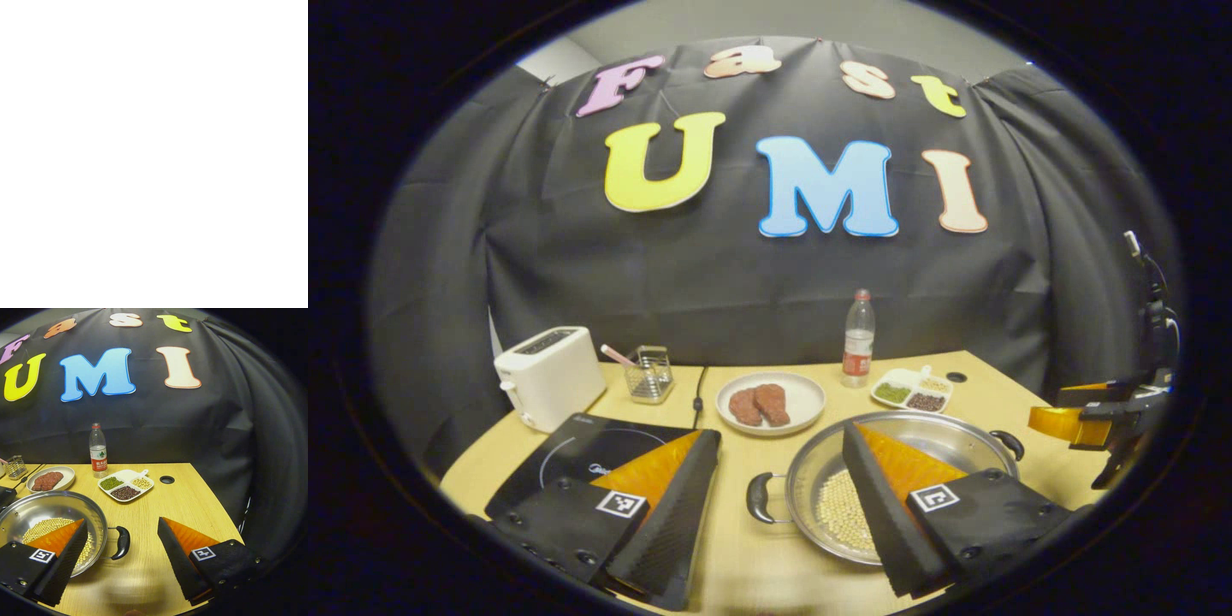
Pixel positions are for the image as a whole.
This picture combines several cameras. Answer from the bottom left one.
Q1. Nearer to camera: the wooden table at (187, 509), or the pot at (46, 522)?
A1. The pot

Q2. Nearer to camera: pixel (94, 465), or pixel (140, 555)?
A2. Pixel (140, 555)

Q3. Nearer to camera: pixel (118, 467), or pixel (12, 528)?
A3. Pixel (12, 528)

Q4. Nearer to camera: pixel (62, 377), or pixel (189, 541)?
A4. Pixel (189, 541)

